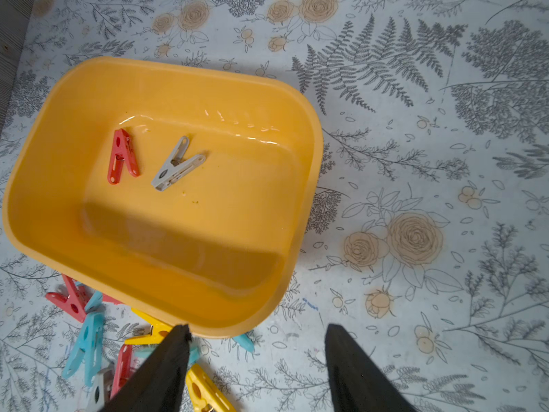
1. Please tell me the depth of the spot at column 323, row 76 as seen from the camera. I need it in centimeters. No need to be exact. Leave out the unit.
23
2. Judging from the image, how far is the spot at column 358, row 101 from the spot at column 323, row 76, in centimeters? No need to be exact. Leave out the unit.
4
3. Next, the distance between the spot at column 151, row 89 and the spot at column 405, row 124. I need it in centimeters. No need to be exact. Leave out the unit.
23
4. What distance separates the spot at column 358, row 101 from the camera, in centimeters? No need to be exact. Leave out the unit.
22
